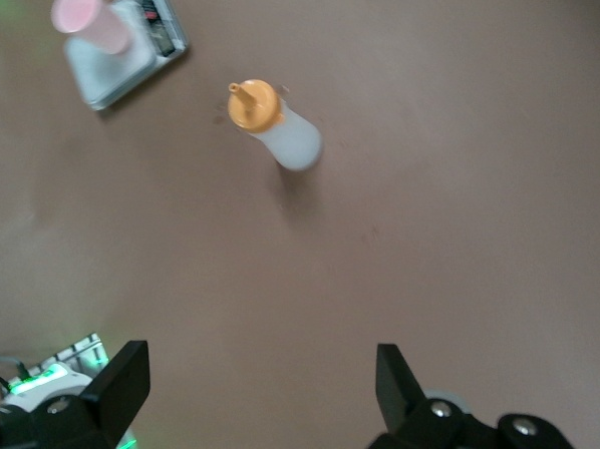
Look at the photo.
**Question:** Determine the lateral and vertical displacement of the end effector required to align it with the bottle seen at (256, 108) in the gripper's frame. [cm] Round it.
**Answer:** left: 2 cm, up: 13 cm

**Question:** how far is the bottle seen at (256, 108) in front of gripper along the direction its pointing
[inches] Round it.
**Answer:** 10 in

